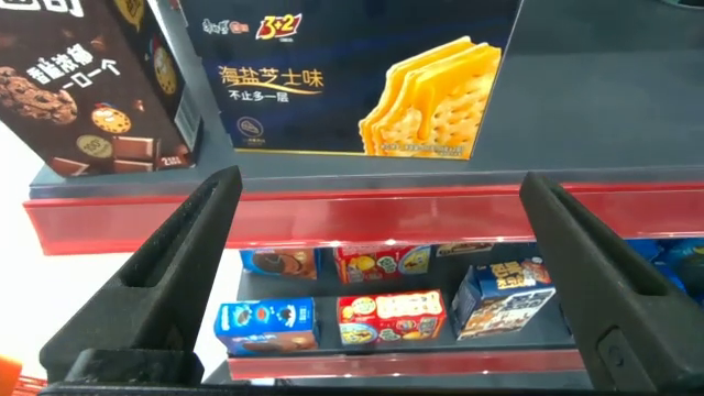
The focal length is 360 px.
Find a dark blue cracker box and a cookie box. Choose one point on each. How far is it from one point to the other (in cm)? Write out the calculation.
Dark blue cracker box: at (265, 326), depth ≈ 47.4 cm
Cookie box: at (367, 263), depth ≈ 55.8 cm
Difference in the image plane ≈ 15.5 cm
Depth difference = 55.8 - 47.4 = 8.4 cm
Total distance = sqrt(difference in the image plane^2 + depth difference^2) = sqrt(15.5^2 + 8.4^2) = 17.6 cm
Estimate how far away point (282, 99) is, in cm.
20.7
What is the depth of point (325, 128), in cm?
22.1
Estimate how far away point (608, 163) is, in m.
0.225
